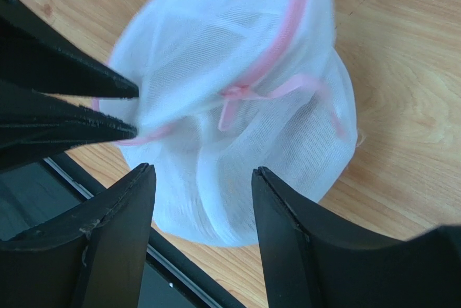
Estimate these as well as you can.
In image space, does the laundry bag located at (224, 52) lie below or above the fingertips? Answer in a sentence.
The laundry bag located at (224, 52) appears above the fingertips in the shot.
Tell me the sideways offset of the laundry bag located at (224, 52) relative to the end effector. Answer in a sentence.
In the left-right direction, the laundry bag is displaced from the claw by 1.1 centimetres right.
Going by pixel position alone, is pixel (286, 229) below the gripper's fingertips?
Yes.
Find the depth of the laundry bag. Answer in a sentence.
In camera coordinates, the laundry bag has a depth of 16.7 centimetres.
